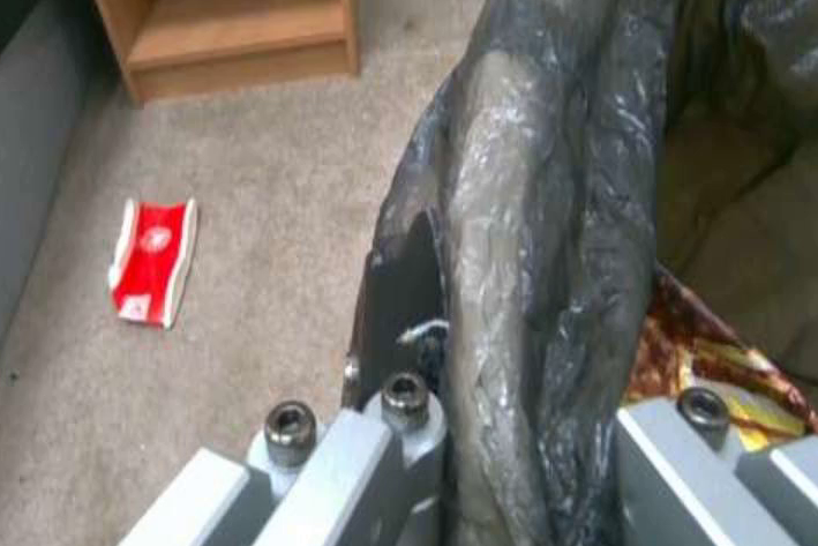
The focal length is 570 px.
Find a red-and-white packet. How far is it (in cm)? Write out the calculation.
Position in the image: (155, 249)
Opposite edges: (115, 248), (189, 267)
Apparent size = sqrt((189 - 115)^2 + (267 - 248)^2) = 76 px
Physical size: about 10.5 cm
Depth = focal length * physical size / apparent size = 570 * 10.5 / 76 = 78.8 cm
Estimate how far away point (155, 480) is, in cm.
58.6
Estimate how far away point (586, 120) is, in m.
0.124
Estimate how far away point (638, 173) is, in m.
0.126
